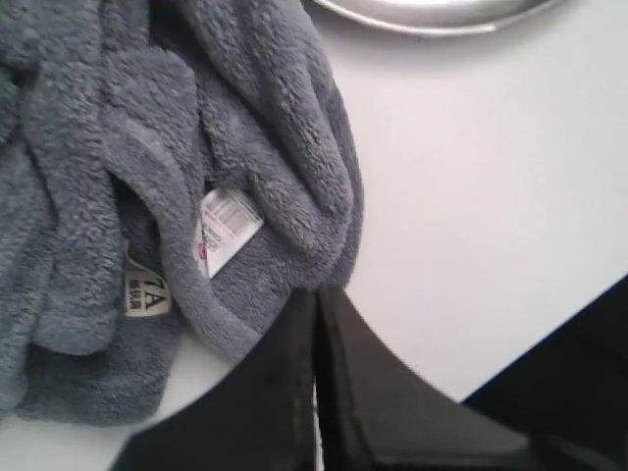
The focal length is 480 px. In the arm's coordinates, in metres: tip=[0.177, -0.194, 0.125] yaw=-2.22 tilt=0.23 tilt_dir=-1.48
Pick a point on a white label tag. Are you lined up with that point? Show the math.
White label tag: pixel (224, 229)
Going straight down, the gripper lands at: (273, 229)
Offset right in the picture ≈ -0.024 m
Offset up in the picture ≈ 0.000 m
Picture right, in the arm's axes = (cos(yaw), sin(yaw)) = (cos(-2.22), sin(-2.22)) = (-0.605, -0.797)
Picture up, in the arm's axes = (-sin(yaw), cos(yaw)) = (0.797, -0.605)
Move = offset right * picture right + offset up * picture up = -0.024 * (-0.605, -0.797) + 0.000 * (0.797, -0.605) = (0.015, 0.019) m
New position = tip + move = (0.177, -0.194) + (0.015, 0.019) = (0.192, -0.175) m
Distance to move = sqrt(0.015^2 + 0.019^2) = 0.024 m
Lined up (within 0.02 m)? 0.024 >= 0.02, so no
